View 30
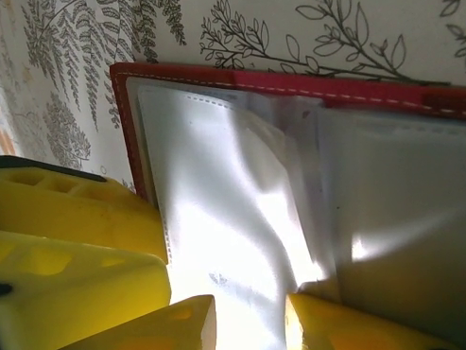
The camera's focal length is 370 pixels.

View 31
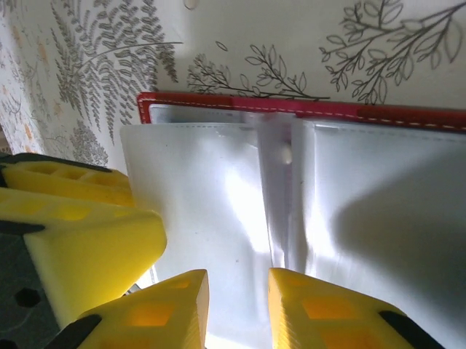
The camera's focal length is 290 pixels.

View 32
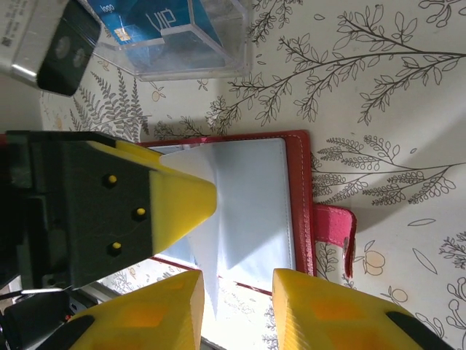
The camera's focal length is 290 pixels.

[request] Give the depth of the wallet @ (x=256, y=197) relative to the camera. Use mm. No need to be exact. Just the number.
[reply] 171
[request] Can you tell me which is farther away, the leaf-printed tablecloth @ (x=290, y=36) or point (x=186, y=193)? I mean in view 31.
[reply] point (x=186, y=193)
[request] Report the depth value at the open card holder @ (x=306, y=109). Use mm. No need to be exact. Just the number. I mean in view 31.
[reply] 82
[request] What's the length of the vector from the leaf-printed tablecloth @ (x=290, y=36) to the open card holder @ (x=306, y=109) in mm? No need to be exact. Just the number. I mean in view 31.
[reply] 21
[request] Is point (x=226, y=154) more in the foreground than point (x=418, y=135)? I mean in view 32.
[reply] No.
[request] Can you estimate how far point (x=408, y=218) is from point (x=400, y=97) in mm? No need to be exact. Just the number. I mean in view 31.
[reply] 30
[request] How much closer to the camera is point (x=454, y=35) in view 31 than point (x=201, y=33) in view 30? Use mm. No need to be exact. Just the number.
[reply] 36
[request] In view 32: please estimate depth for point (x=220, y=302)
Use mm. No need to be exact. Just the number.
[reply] 221
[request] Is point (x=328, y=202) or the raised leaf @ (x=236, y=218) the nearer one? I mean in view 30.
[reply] point (x=328, y=202)
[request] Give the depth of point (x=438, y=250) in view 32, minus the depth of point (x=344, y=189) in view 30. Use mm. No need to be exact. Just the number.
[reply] 55
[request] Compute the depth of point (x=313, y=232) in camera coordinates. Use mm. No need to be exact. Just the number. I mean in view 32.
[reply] 160
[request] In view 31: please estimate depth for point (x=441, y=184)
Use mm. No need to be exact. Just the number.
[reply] 64
